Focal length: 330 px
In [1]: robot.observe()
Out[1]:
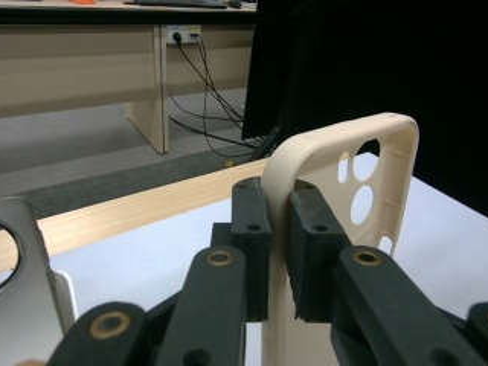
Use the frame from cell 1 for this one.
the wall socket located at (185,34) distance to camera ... 1.5 m
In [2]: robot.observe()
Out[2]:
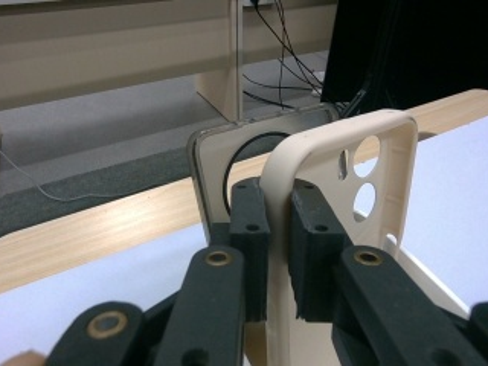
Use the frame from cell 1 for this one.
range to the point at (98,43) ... 1.4 m
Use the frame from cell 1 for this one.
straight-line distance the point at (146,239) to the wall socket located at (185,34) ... 1.4 m
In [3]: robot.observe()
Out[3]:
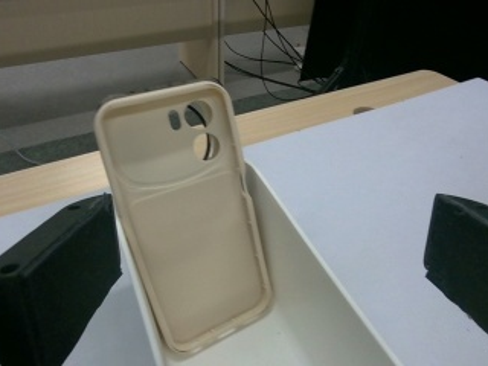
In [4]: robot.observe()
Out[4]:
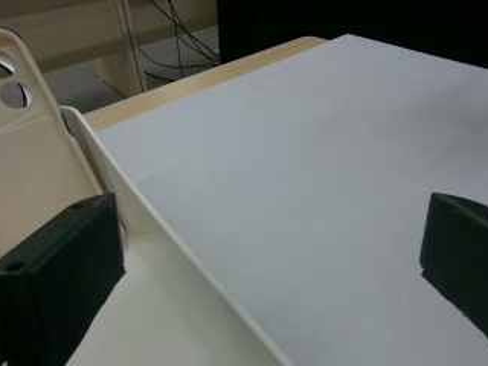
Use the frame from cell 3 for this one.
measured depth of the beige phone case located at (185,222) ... 0.2 m
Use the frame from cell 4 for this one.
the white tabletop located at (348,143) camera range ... 0.4 m
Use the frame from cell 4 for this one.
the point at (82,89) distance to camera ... 2.1 m
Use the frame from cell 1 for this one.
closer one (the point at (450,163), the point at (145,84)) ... the point at (450,163)
